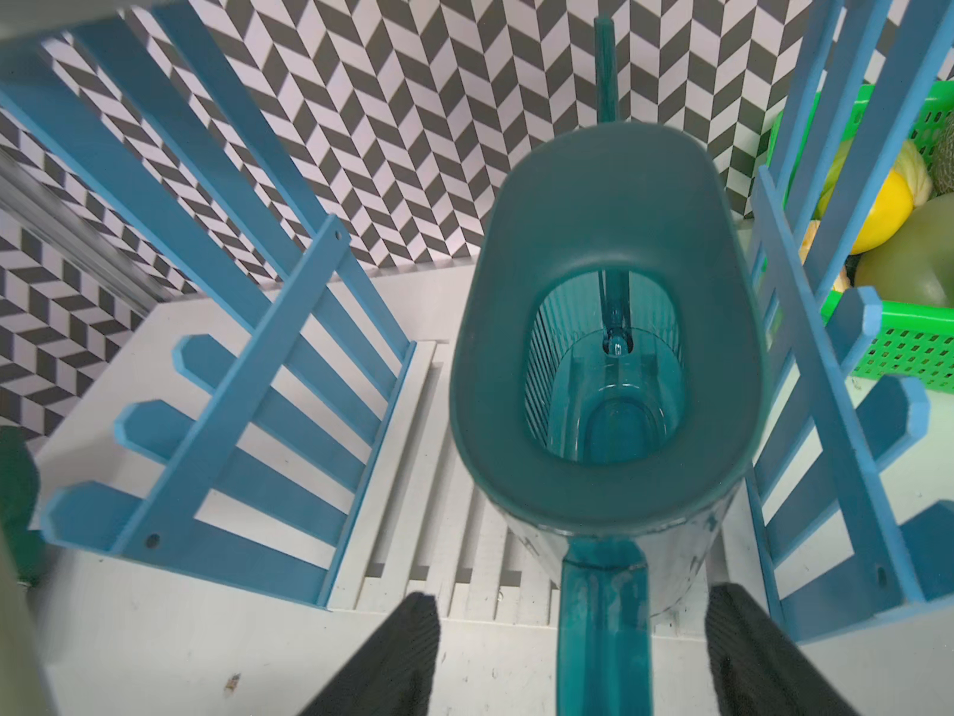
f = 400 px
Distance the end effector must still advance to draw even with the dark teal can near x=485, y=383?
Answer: It's 1.7 inches.
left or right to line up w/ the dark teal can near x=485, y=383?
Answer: Looks like left.
